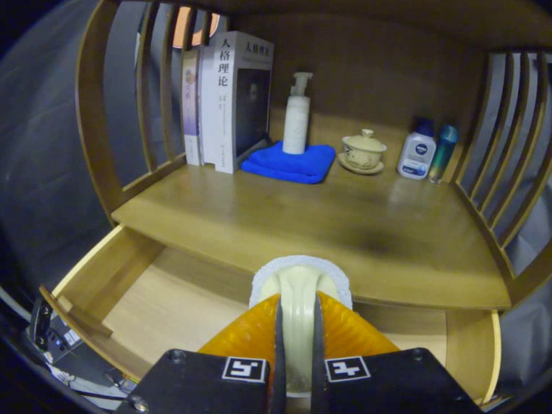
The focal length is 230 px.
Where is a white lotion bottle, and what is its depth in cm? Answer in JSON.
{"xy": [296, 108], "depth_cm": 39.6}
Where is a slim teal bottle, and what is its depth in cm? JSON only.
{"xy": [448, 139], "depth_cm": 37.0}
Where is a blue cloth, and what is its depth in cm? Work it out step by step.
Pixel: (303, 168)
Edges: (247, 158), (331, 165)
Span in the image = √((331 - 247)² + (165 - 158)²) = 84 px
Real span ≈ 14.4 cm
Depth = focal length × real span / span in the image = 230 × 14.4 / 84 = 39.4 cm
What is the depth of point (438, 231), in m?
0.282
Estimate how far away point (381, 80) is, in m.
0.365
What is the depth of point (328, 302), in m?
0.129
